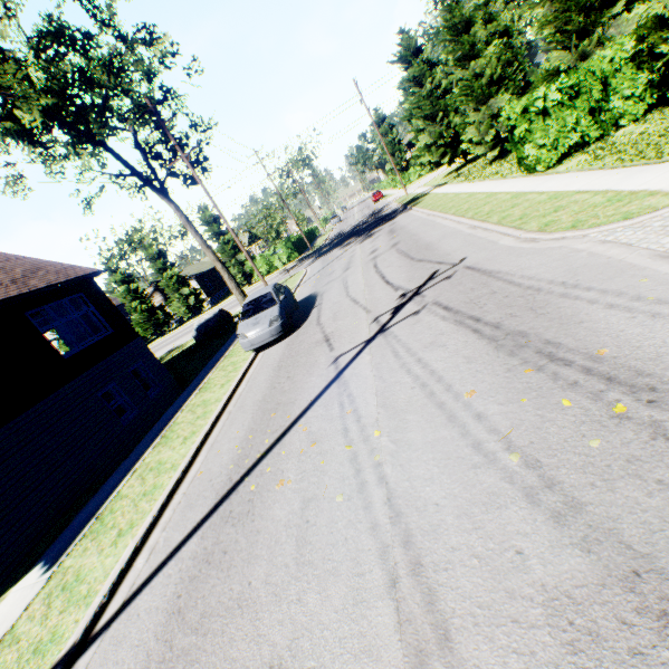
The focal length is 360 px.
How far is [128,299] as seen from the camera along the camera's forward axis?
146 feet

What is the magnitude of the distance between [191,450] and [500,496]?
6.75m

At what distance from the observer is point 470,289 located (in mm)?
7835

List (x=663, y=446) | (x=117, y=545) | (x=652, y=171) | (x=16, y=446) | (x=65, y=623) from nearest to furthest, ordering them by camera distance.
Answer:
(x=663, y=446)
(x=65, y=623)
(x=117, y=545)
(x=652, y=171)
(x=16, y=446)

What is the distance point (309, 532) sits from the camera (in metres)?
4.23

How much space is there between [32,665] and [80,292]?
14274mm

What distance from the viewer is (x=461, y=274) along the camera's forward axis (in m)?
9.04

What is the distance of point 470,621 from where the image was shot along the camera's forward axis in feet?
8.71

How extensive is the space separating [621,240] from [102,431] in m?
16.3

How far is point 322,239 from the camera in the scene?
4835cm

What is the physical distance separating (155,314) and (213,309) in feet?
36.9

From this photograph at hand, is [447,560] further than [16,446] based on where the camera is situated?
No

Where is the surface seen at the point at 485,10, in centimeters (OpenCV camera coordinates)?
(1433, -3083, 3368)

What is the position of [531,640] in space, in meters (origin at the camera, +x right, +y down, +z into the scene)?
(1.30, 2.02, 2.39)

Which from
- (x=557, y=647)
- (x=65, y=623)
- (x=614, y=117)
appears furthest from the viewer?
(x=614, y=117)

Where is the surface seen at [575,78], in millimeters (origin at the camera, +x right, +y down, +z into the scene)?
(8742, -9281, 12874)

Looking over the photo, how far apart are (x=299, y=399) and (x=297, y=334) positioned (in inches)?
196

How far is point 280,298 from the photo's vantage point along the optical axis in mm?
13614

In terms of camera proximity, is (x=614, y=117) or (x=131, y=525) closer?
(x=131, y=525)

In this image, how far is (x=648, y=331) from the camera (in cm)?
414

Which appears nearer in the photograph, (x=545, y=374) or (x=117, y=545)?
(x=545, y=374)

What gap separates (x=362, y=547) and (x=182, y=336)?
3298 cm

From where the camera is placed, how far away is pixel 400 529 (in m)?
3.62
